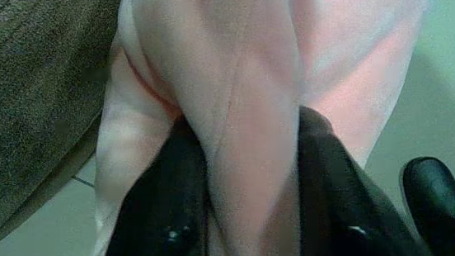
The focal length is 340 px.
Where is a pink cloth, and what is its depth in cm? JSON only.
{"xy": [267, 5], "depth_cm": 7.7}
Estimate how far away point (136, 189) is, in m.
0.065
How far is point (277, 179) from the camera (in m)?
0.070
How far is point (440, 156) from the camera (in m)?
0.523
